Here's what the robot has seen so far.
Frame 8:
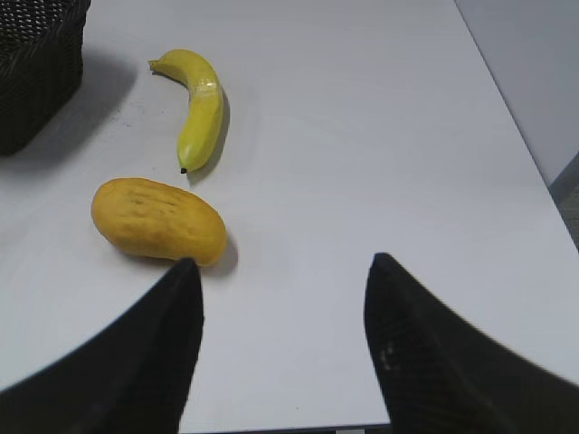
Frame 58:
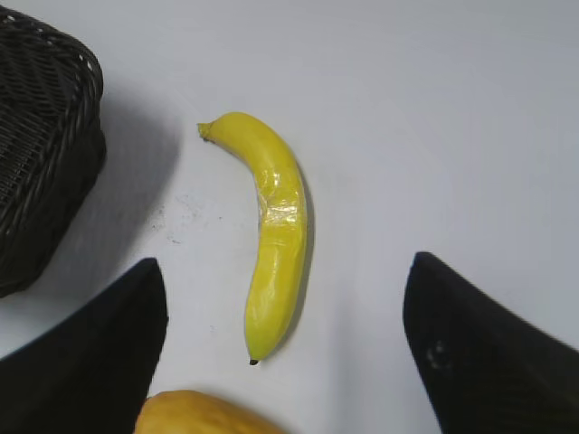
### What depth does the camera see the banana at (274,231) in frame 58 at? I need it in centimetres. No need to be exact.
29 centimetres.

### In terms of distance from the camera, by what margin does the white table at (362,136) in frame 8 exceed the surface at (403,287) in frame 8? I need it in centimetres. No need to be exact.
36 centimetres.

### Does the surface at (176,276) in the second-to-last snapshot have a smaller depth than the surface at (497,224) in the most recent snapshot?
Yes.

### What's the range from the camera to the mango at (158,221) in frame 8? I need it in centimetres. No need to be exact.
33 centimetres.

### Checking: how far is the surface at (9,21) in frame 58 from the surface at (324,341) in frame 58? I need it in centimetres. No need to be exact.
29 centimetres.

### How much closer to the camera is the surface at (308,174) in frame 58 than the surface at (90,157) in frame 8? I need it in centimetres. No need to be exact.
10 centimetres.

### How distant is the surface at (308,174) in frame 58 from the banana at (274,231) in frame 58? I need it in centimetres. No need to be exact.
6 centimetres.

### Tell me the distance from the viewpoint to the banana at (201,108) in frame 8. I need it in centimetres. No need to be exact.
43 centimetres.

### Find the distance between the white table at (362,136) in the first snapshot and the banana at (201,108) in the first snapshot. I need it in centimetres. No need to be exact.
16 centimetres.

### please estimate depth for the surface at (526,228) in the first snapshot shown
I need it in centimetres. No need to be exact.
39 centimetres.

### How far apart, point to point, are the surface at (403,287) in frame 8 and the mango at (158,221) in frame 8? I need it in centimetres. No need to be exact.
26 centimetres.

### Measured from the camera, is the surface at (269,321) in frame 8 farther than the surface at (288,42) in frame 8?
No.

